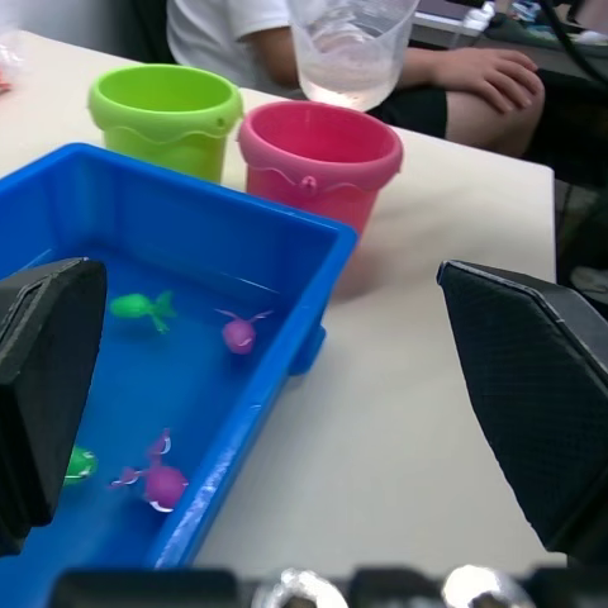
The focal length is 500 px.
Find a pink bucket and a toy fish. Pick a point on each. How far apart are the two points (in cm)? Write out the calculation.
Pink bucket: pixel (323, 177), depth ≈ 30.1 cm
Toy fish: pixel (238, 335), depth ≈ 28.1 cm
Gap across the image ≈ 10.7 cm
Depth gap = 30.1 - 28.1 = 2.0 cm
Total distance = sqrt(gap across the image^2 + depth gap^2) = sqrt(10.7^2 + 2.0^2) = 10.9 cm
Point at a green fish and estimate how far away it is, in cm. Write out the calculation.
Position in the image: (129, 307)
Opposite edges: (116, 316), (174, 312)
Span in pixels = sqrt((174 - 116)^2 + (316 - 312)^2) = 58 px
Physical span ≈ 3.6 cm
Distance = focal length * physical span / span in pixels = 500 * 3.6 / 58 = 31.0 cm
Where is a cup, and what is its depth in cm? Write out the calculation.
Position in the image: (169, 117)
Opposite edges: (90, 89), (228, 132)
Span in pixels = sqrt((228 - 90)^2 + (132 - 89)^2) = 145 px
Physical span ≈ 10.4 cm
Distance = focal length * physical span / span in pixels = 500 * 10.4 / 145 = 35.9 cm
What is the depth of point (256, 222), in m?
0.29
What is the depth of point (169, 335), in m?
0.30
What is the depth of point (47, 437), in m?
0.07
